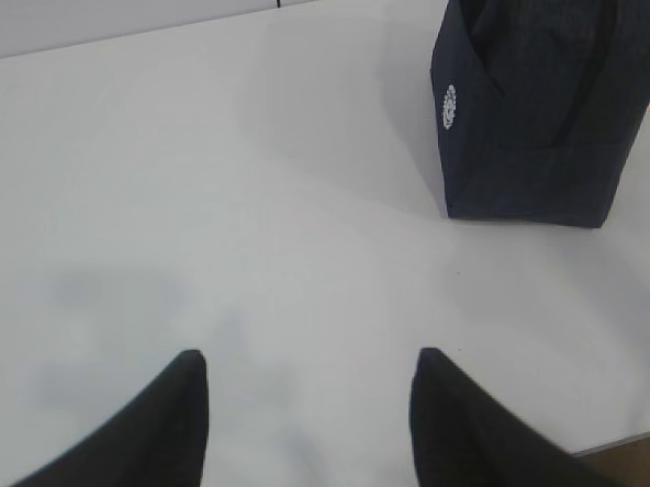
**In the gripper's frame of reference, is the bag seen at 541,81 up or down from the jaws' axis, and how much? No need to be exact.**
Go 5 cm up.

**Going 43 cm along the direction the fingers point: short of the zipper seen at 604,33 still? Yes or no?**
no

**How far up or down in the gripper frame must the TCP shift to be aligned with the zipper seen at 604,33? No need to be exact.**
Moving 7 cm up aligns it.

**Tell me whether the bag seen at 541,81 is left or right of the end effector.**
Looks like right.

**Determine the left-right offset of the zipper seen at 604,33 from the fingertips. No need to be exact.**
Roughly 17 cm to the right for the zipper seen at 604,33.

**How far must the end effector move forward until its tips are level with the bag seen at 541,81? No need to be exact.**
Looks like 26 cm.

